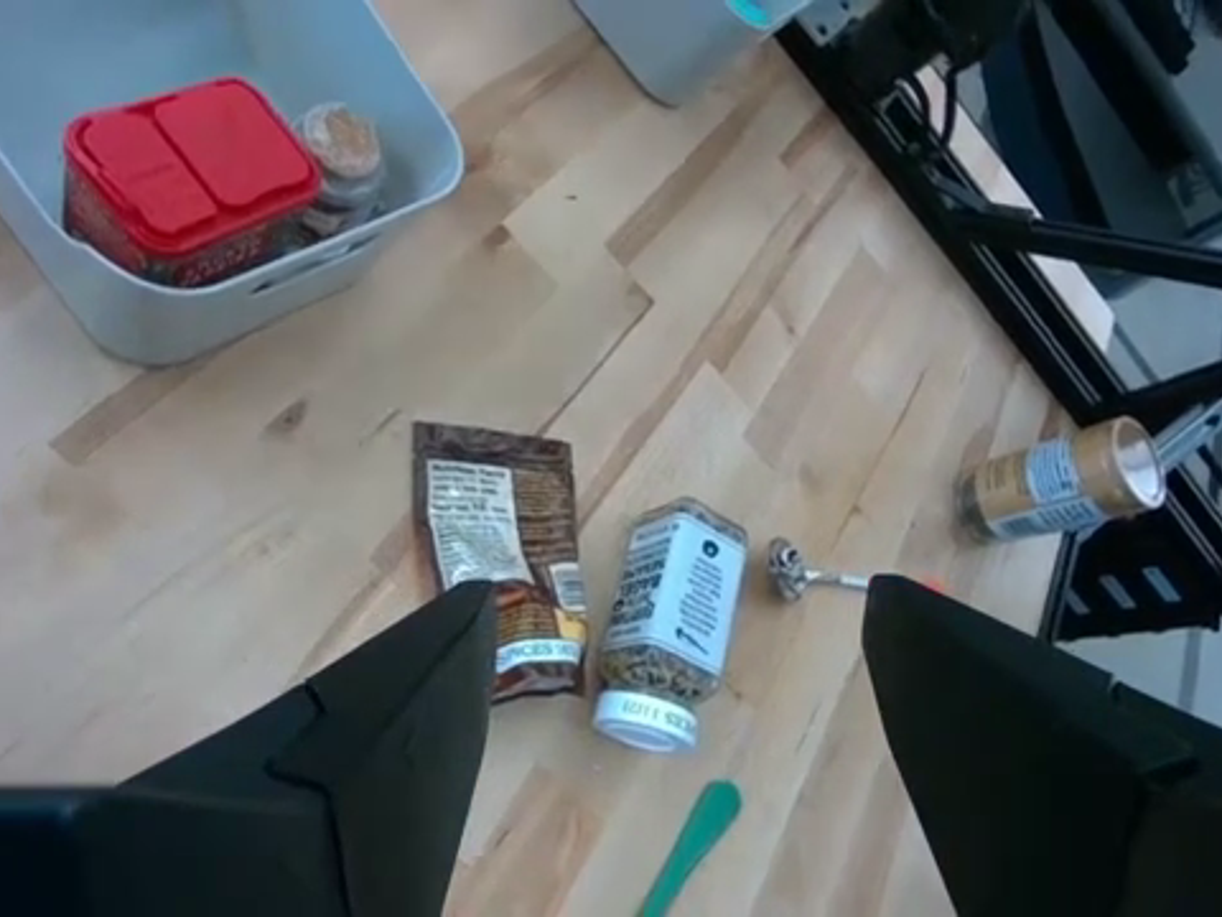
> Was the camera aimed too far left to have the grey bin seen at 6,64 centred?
no
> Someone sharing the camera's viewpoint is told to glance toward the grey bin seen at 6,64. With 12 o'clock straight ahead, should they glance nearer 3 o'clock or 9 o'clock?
9 o'clock
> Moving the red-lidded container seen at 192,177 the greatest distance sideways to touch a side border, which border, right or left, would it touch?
right
